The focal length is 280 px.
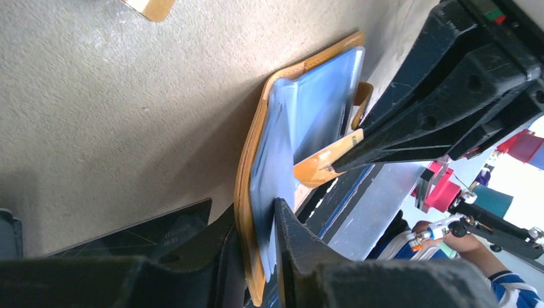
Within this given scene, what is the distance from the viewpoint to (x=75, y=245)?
0.109 metres

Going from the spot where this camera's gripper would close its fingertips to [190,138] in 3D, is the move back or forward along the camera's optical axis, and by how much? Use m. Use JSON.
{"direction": "back", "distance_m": 0.024}

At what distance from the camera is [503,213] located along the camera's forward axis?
2.032 metres

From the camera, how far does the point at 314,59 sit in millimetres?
152

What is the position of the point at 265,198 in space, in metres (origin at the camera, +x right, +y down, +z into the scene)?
(-0.005, 0.019, 0.127)

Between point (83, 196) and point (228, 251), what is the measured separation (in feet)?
0.210

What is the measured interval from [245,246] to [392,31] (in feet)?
0.662

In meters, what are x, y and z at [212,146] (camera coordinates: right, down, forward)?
(-0.032, -0.005, 0.138)

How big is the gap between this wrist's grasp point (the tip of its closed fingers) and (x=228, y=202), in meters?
0.032

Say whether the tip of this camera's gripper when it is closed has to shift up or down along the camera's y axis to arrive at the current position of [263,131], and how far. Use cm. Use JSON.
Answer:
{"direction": "up", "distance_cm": 3.6}

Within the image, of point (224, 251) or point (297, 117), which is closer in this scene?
point (224, 251)

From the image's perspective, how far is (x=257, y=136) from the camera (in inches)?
4.95

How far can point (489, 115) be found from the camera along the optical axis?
0.473 feet

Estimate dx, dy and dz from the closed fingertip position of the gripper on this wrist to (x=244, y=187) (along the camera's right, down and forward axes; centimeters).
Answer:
(-0.5, -1.1, -3.4)

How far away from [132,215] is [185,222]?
0.034m

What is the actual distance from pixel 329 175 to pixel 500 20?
0.133 meters

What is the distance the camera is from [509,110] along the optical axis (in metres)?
0.149

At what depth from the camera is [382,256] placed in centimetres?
104.9

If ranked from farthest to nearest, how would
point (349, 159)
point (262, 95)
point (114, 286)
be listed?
1. point (349, 159)
2. point (262, 95)
3. point (114, 286)

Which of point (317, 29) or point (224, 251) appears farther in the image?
point (317, 29)

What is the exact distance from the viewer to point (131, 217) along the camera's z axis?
122 mm

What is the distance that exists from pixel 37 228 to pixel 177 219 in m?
0.059

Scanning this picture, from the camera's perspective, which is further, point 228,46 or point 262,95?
point 262,95

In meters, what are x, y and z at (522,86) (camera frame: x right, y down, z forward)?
(0.107, -0.031, 0.119)

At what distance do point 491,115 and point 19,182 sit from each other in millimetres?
207

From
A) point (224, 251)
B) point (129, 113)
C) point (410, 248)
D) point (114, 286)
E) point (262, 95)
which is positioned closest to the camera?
point (114, 286)

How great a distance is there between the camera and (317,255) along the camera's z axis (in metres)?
0.074
